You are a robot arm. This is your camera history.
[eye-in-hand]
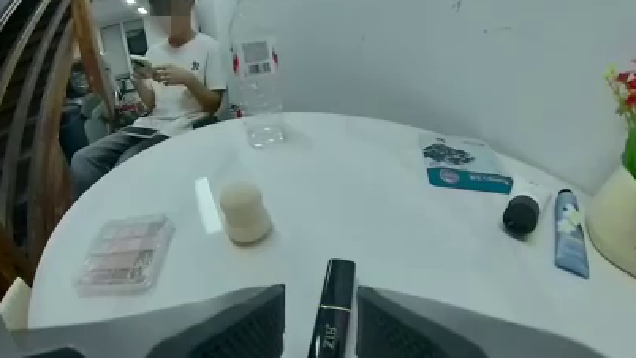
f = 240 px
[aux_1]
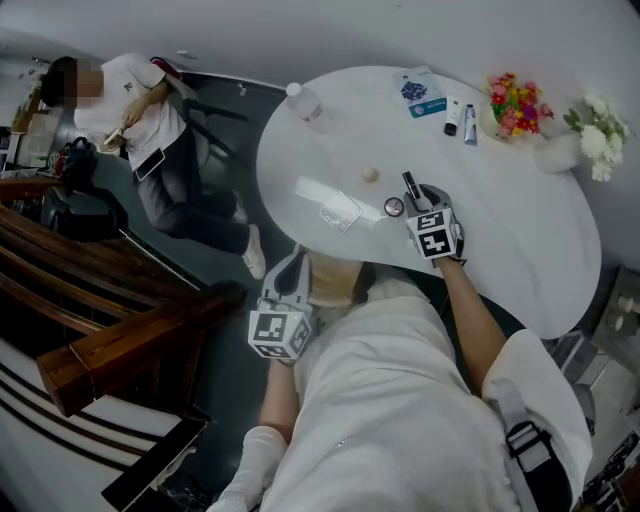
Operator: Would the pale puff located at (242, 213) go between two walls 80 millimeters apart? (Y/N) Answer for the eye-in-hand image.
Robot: Y
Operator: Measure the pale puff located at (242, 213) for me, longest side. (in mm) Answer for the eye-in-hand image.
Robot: 56 millimeters
